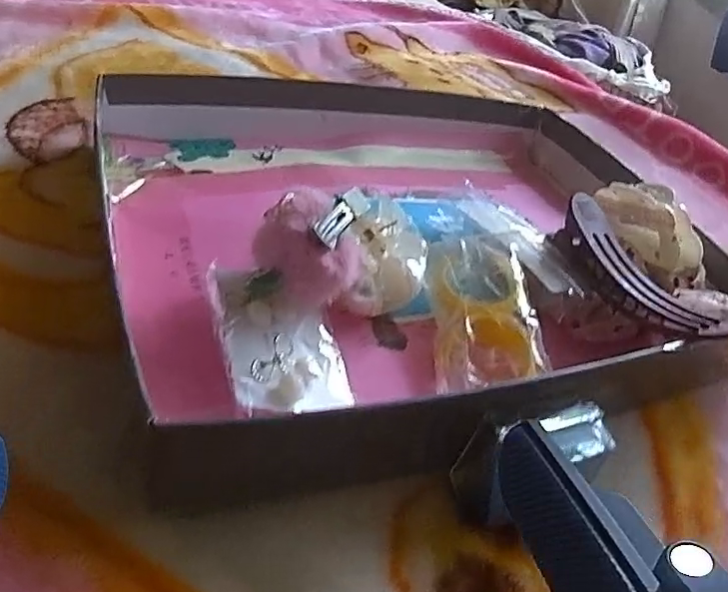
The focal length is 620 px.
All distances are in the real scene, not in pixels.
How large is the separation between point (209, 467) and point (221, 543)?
26 millimetres

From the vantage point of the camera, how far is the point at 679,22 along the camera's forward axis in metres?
1.620

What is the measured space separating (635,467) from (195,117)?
0.272 m

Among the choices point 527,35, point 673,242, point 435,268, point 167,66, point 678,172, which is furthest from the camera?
point 527,35

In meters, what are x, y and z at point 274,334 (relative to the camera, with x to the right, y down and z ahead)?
(-0.029, 0.013, 0.197)

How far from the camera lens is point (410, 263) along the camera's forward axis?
23.6cm

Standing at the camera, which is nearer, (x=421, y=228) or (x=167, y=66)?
(x=421, y=228)

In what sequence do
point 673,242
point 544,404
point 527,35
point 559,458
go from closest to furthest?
point 559,458, point 544,404, point 673,242, point 527,35

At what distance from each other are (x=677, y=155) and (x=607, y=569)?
0.552 m

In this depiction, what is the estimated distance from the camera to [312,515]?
166 millimetres

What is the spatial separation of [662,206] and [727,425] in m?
0.113

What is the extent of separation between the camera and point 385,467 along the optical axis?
17.5cm

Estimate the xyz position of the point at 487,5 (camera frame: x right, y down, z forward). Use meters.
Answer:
(0.386, -0.821, 1.616)

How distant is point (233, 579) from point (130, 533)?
0.098ft

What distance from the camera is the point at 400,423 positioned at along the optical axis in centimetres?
16.0

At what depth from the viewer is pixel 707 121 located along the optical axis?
5.137 ft

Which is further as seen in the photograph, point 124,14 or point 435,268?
point 124,14

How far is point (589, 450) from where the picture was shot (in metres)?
0.174

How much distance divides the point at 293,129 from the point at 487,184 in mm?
121

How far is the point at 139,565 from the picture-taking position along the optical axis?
14.0 centimetres

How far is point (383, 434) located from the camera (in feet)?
0.528

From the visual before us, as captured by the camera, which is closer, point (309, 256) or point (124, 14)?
point (309, 256)

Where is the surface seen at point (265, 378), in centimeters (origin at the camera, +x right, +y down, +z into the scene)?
(-2.9, 2.5, 18.2)
